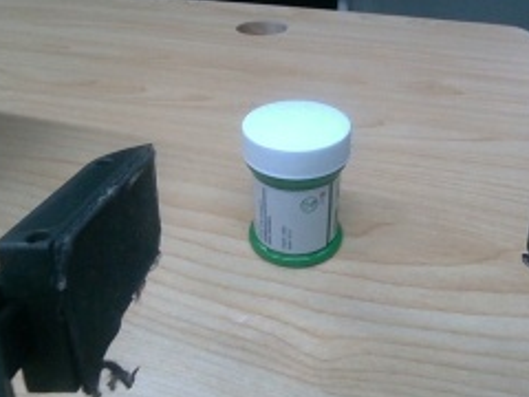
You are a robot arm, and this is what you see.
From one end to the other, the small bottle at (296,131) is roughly 6 cm.
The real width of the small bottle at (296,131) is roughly 3 cm.
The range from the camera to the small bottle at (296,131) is 17 cm.
